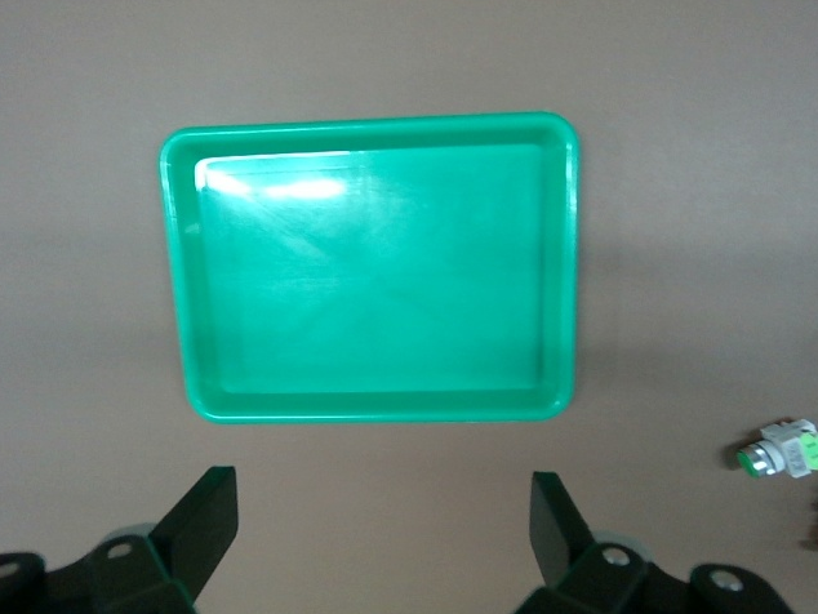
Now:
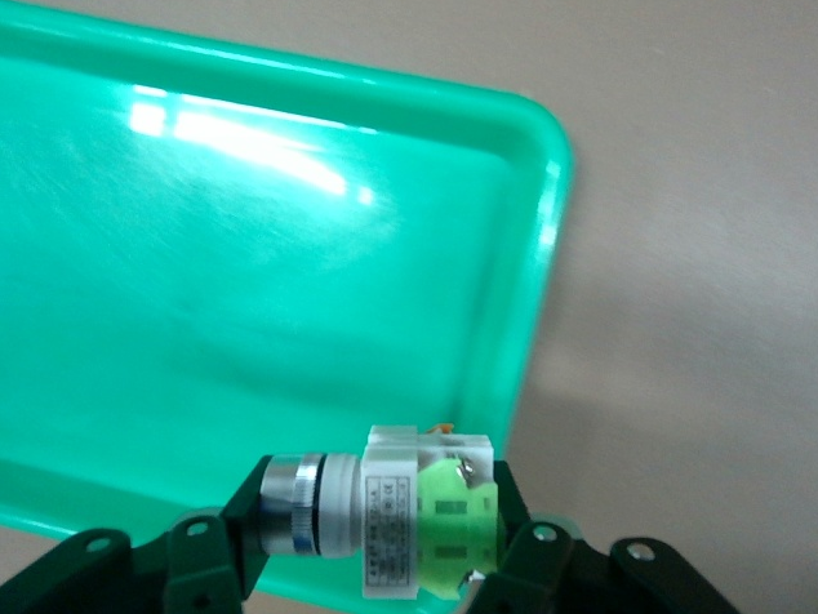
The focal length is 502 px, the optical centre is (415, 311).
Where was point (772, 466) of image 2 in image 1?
[724, 281]
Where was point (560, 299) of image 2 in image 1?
[585, 215]
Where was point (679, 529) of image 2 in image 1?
[682, 331]
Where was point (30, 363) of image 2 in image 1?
[286, 328]
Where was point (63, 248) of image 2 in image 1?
[297, 255]
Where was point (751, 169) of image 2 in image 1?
[671, 121]
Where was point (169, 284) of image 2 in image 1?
[363, 260]
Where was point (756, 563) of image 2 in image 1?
[729, 339]
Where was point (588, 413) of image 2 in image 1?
[616, 276]
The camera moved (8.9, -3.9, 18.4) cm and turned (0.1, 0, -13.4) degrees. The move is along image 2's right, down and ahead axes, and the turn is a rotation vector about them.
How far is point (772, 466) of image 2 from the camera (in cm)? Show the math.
Same point in image 1: (724, 281)
Lens distortion: small
Without the rotation = (724, 281) rotated by (-0.1, 0, 13.4) degrees = (722, 354)
Shift in y = 354 - 466 = -112 px
Pixels from centre = 354 - 311 = 43 px
Depth = (focal length * move down - pixels from centre * move ahead) / shift = (502 * (-3.9) - 43 * 18.4) / (-112) = (-1957.8 - 791.2) / (-112) = -2749 / (-112) = 24.5 cm
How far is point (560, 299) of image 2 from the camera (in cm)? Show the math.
Same point in image 1: (585, 215)
Lens distortion: small
Without the rotation = (585, 215) rotated by (-0.1, 0, 13.4) degrees = (602, 258)
Shift in x = 602 - 560 = 42 px
Pixels from centre = 602 - 415 = 187 px
Depth = (focal length * move right - pixels from centre * move ahead) / shift = (502 * 8.9 - 187 * 18.4) / 42 = (4467.8 - 3440.8) / 42 = 1027 / 42 = 24.5 cm
